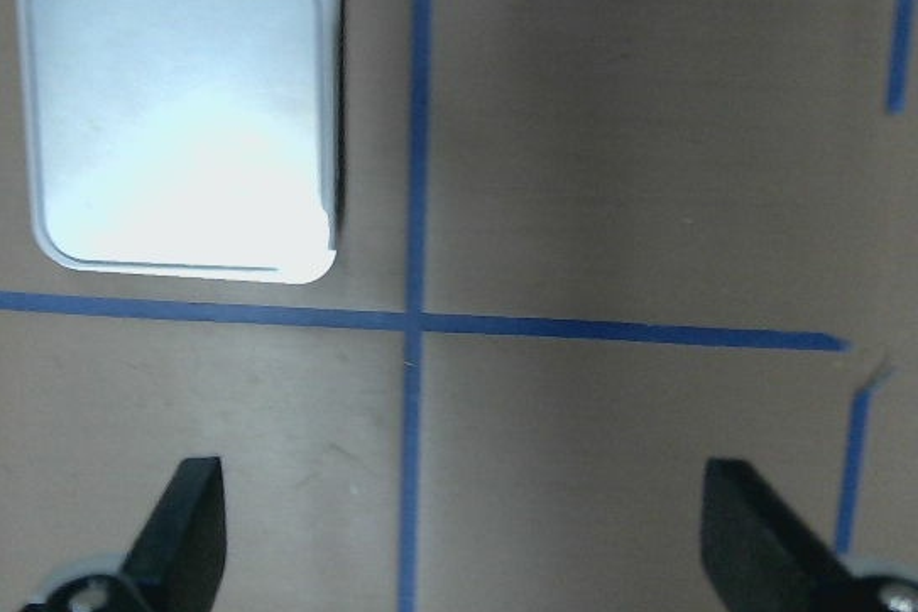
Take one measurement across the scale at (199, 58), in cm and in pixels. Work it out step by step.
Actual span: about 14.6 cm
Endpoints: (23, 56), (339, 61)
Span in the image = sqrt((339 - 23)^2 + (61 - 56)^2) = 316 px
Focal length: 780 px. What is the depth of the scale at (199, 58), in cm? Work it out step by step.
Depth = focal length * actual span / span in the image = 780 * 14.6 / 316 = 36.0 cm
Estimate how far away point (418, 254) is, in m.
0.411
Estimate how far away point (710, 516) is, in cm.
14.2
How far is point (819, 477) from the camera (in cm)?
42.8
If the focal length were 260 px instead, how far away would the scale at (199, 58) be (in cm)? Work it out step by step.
Depth = focal length * actual span / span in the image = 260 * 14.6 / 316 = 12.0 cm
